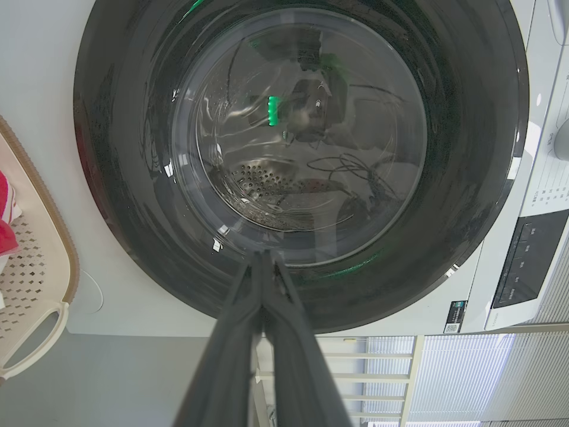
Query: Please tell me the depth of the dark control panel @ (528,260) as seen from the camera.
Result: 15.0 in
Query: Estimate the true distance between the perforated drum @ (271,183) and the dark control panel @ (528,260).
Result: 13.7 in
Query: what's the real distance the surface at (76,153) to the surface at (542,153)
Result: 20.7 in
Query: Q: distance between the surface at (415,298) and the surface at (160,56)?
Result: 15.0 in
Query: In this picture, how far from the camera is the perforated drum @ (271,183)?
Result: 14.8 in
